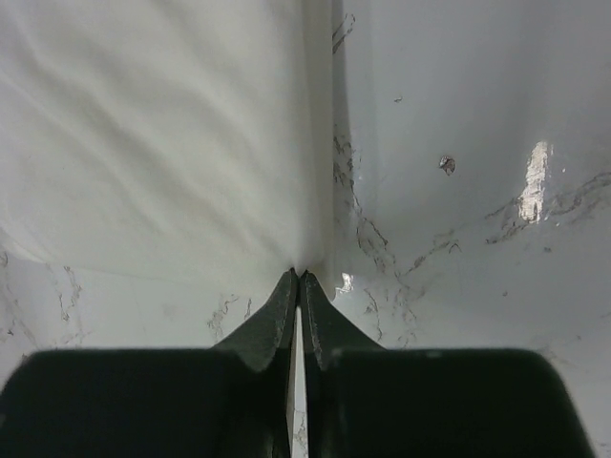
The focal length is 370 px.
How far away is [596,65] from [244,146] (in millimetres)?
110

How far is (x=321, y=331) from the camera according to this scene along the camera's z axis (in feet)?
0.29

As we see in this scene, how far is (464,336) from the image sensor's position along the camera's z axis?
0.14 m

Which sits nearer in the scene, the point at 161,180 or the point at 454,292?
the point at 454,292

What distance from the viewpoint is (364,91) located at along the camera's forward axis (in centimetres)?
12.7

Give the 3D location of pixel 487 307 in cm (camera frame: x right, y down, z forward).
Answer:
(6.7, 2.8, 13.5)

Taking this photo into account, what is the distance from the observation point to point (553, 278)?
12.2cm

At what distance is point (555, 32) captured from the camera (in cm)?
10.1

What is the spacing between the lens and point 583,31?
0.10 metres

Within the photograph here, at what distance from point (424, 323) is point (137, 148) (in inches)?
5.48

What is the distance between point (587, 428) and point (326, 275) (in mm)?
110

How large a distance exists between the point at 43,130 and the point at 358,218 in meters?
0.15

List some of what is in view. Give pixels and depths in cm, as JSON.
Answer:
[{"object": "white cloth", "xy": [154, 143], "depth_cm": 15.6}]

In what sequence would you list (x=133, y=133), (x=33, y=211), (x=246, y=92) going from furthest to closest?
(x=33, y=211), (x=133, y=133), (x=246, y=92)

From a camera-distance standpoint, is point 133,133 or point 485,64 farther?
point 133,133

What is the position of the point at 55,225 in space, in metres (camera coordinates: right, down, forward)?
(-0.125, -0.002, 0.186)

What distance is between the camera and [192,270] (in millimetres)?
174

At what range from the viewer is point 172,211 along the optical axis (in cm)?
16.3
